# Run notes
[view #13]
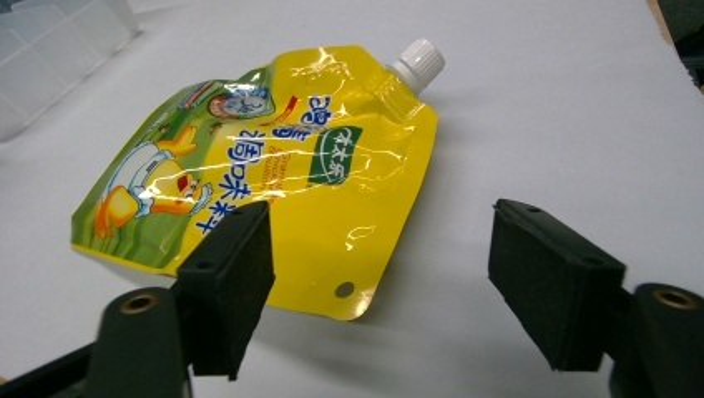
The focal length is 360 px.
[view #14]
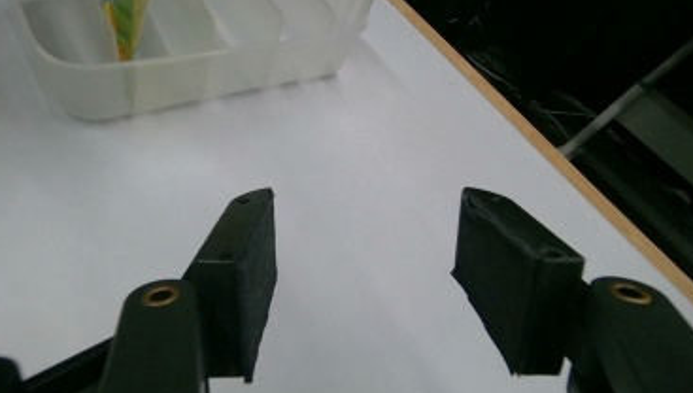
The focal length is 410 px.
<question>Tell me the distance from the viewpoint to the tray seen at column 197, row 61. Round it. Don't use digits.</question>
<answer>twenty-four centimetres</answer>
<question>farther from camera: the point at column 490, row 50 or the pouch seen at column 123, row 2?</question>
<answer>the point at column 490, row 50</answer>
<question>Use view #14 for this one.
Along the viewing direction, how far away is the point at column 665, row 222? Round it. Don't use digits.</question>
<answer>one hundred sixty-five centimetres</answer>
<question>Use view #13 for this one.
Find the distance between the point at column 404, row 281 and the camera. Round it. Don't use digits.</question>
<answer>fifteen centimetres</answer>
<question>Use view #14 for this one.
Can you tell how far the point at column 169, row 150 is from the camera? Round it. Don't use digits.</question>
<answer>twenty-five centimetres</answer>
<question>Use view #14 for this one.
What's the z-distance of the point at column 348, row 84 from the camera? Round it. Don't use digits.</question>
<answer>thirty-five centimetres</answer>
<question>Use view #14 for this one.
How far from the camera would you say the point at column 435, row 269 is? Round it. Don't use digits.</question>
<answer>twenty-eight centimetres</answer>
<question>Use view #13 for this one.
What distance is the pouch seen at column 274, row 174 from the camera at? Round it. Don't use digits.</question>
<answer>seventeen centimetres</answer>
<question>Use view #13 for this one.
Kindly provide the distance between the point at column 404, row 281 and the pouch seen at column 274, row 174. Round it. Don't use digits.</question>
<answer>eight centimetres</answer>
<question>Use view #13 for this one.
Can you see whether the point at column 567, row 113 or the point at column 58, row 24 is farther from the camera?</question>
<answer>the point at column 58, row 24</answer>
